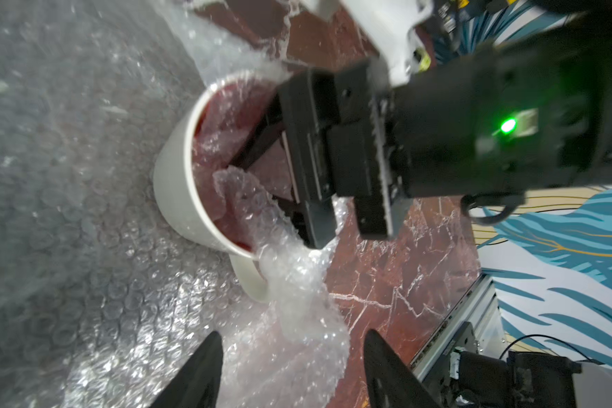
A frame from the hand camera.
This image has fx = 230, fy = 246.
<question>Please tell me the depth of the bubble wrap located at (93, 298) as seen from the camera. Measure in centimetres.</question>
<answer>12.9 centimetres.</answer>
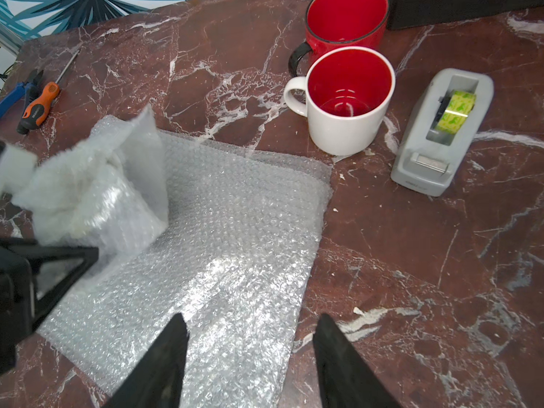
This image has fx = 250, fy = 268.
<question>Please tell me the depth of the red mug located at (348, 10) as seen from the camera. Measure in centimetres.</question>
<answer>30.8 centimetres.</answer>
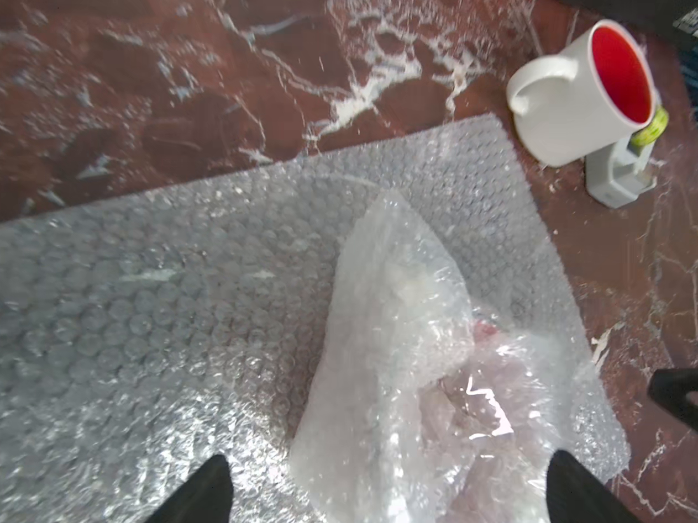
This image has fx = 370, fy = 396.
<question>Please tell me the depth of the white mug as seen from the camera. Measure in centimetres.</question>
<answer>28.5 centimetres.</answer>
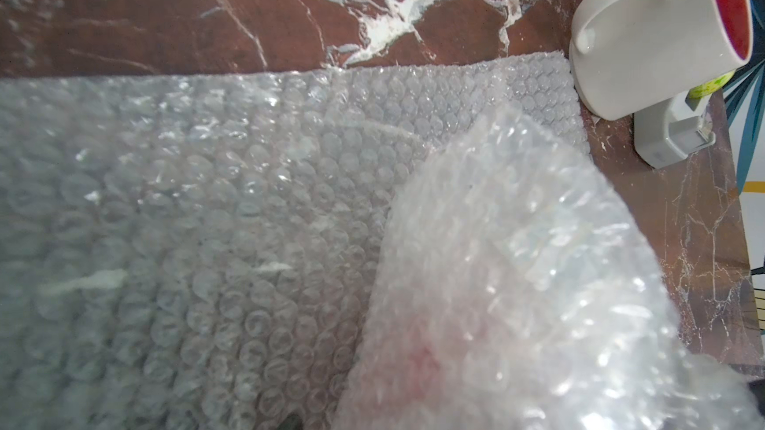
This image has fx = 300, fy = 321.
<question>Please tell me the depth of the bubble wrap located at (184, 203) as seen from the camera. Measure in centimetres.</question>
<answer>10.6 centimetres.</answer>
